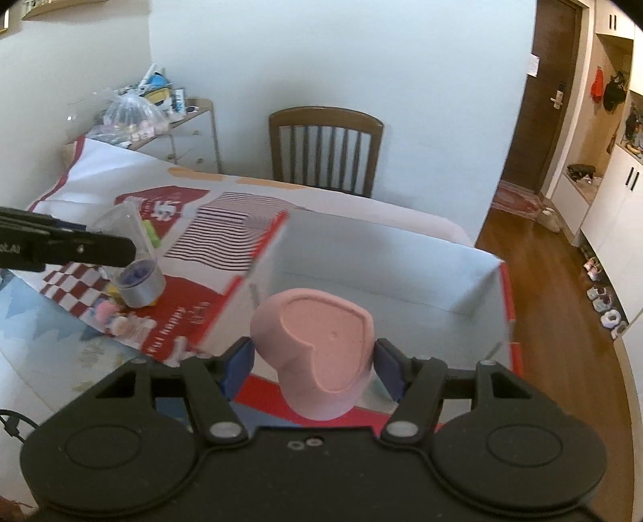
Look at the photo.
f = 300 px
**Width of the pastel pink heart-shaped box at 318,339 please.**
Maybe 50 millimetres.

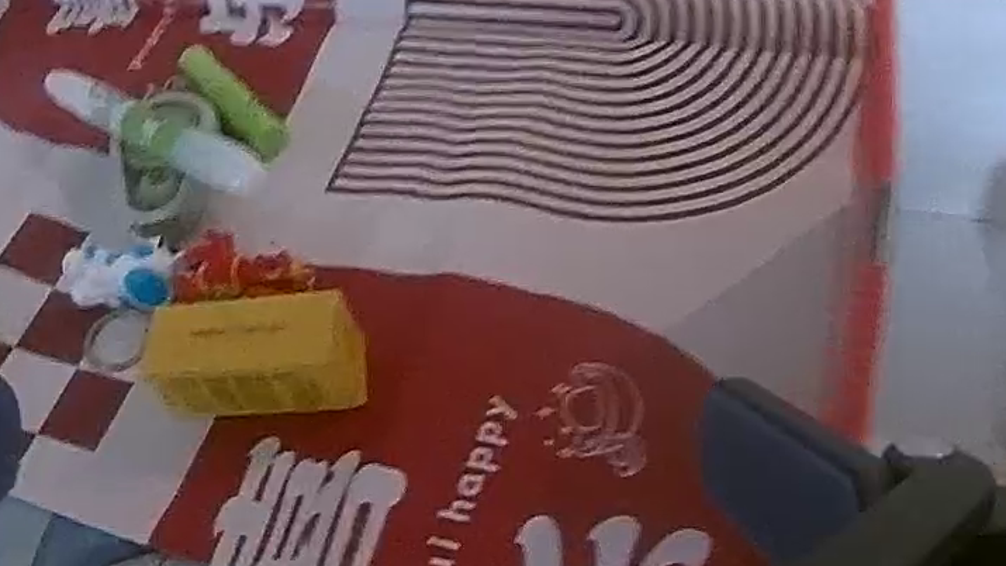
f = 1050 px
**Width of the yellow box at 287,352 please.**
Maybe 41 millimetres.

